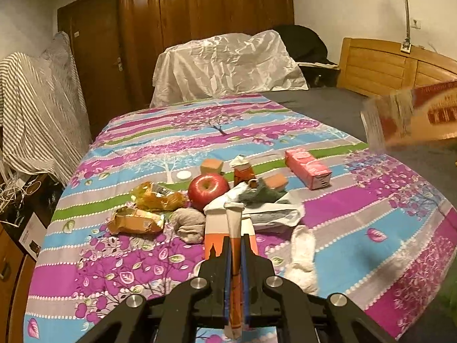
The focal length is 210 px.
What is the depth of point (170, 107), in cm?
112.3
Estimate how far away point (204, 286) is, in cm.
7.5
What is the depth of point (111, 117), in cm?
205.6
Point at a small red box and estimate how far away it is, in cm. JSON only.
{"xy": [316, 175], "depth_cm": 41.8}
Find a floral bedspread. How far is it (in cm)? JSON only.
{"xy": [386, 232], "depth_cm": 30.6}
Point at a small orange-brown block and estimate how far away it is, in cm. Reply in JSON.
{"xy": [210, 166], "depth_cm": 47.4}
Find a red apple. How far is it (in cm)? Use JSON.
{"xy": [208, 187], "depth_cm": 36.7}
